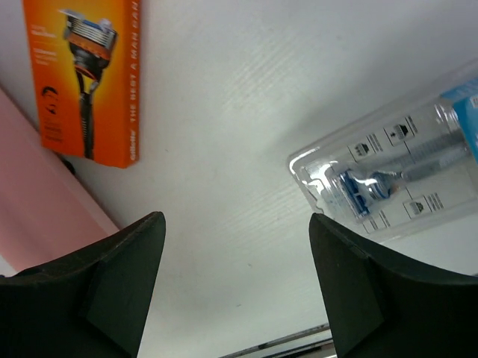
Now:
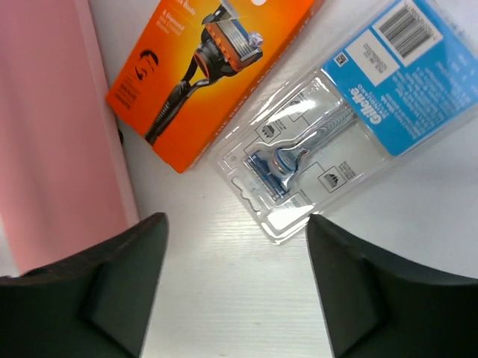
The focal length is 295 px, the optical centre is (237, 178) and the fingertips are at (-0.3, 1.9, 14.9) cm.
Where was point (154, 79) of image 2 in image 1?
[63, 106]
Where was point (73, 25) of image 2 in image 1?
out of view
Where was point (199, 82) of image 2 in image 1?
[91, 87]
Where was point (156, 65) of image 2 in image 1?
[56, 94]
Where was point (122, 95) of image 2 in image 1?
[51, 134]
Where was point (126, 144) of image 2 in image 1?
[77, 170]
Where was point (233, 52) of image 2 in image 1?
[98, 46]
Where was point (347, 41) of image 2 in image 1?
out of view
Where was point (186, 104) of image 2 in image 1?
[94, 110]
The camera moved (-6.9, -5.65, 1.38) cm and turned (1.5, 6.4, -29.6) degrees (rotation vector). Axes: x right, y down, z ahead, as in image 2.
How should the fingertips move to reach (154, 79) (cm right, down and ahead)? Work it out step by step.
Match in image 1: (63, 106)
Lens distortion: small
Without the rotation = (63, 106) rotated by (-1.5, -6.4, 29.6) degrees = (81, 20)
Shift in x = 81 − 154 = -73 px
Pixels from centre = 81 − 237 = -156 px
Depth = (focal length × move right − pixels from centre × move ahead) ÷ shift = (295 × (-6.9) − (-156) × 1.38) ÷ (-73) = (-2035.5 − (-215.28)) ÷ (-73) = -1820.22 ÷ (-73) = 24.9 cm
Right of the camera = (x − centre x) × depth ÷ focal length = (154 − 237) × 24.9 ÷ 295 = -7.0 cm
Down from the camera = (y − centre y) × depth ÷ focal length = (79 − 178) × 24.9 ÷ 295 = -8.4 cm
Offset = (right, down, depth) − fingertips = (-7.0, -8.4, 24.9) − (-0.3, 1.9, 14.9) = (-6.7, -10.3, 10.0) cm
Would the fingertips close on that exact spot? no
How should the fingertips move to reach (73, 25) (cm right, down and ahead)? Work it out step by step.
Match in image 1: out of view, so can't triangulate
Depth ≈ 25.3 cm
Right of the camera ≈ -14.3 cm
Down from the camera ≈ -13.3 cm
Offset = (right, down, depth) − fingertips = (-14.3, -13.3, 25.3) − (-0.3, 1.9, 14.9) = (-14.0, -15.2, 10.4) cm
Would the fingertips close on that exact spot? no
